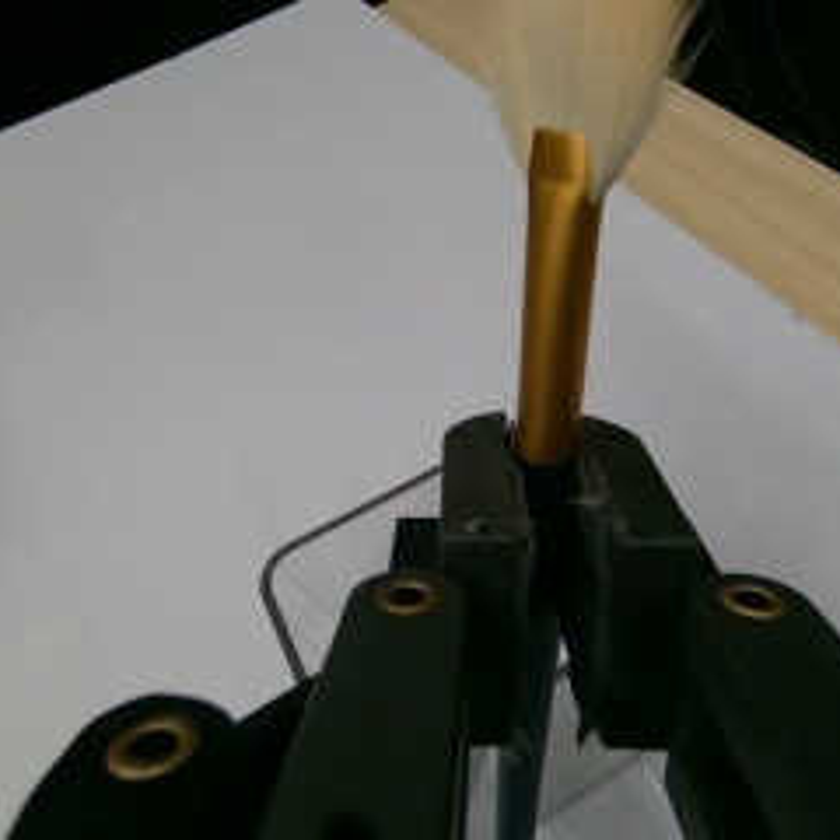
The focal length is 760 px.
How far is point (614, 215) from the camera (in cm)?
33.5
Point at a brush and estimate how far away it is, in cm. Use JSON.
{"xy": [586, 61], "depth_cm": 7.6}
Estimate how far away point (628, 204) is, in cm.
33.8
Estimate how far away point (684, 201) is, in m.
0.37
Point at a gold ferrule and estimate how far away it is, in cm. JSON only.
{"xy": [565, 222], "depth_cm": 8.2}
